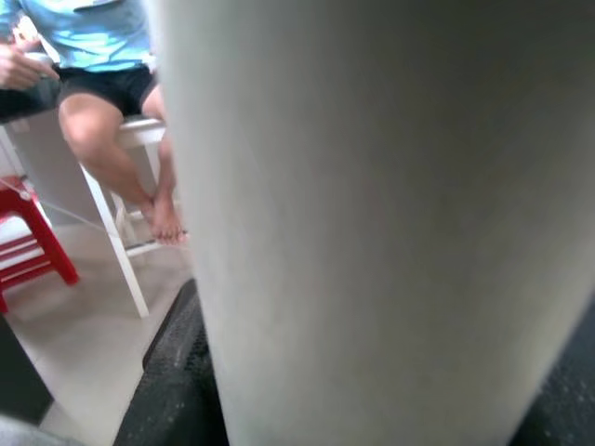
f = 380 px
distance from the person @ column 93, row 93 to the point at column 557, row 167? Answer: 111.2 cm
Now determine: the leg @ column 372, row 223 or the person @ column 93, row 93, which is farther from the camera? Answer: the person
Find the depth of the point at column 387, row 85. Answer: 4.2 cm
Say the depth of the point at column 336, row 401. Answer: 6.1 cm
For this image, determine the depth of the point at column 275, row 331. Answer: 5.8 cm
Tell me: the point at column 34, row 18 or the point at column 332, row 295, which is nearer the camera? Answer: the point at column 332, row 295
